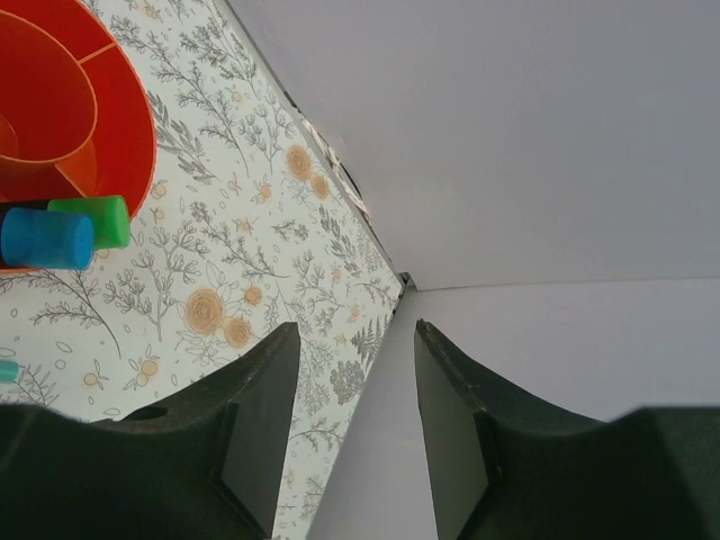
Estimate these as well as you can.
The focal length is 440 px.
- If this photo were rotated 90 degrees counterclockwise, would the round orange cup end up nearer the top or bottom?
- Bottom.
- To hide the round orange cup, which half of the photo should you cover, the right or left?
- Left.
